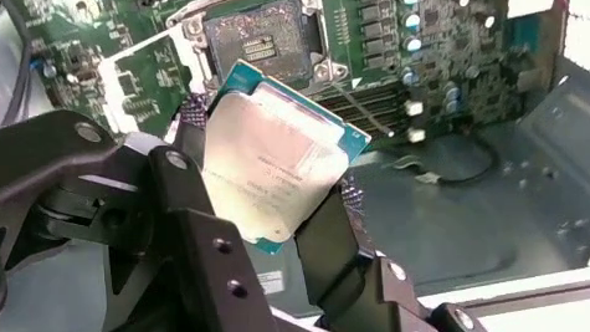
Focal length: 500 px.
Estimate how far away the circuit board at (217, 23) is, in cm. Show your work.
Physical size ≈ 30.4 cm
Endpoints: (27, 23), (538, 23)
Apparent size = 538 − 27 = 511 px
Depth = focal length × physical size ÷ apparent size = 500 × 30.4 ÷ 511 = 29.7 cm
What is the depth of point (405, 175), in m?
0.32
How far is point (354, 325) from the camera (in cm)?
11.0
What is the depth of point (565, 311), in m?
0.22
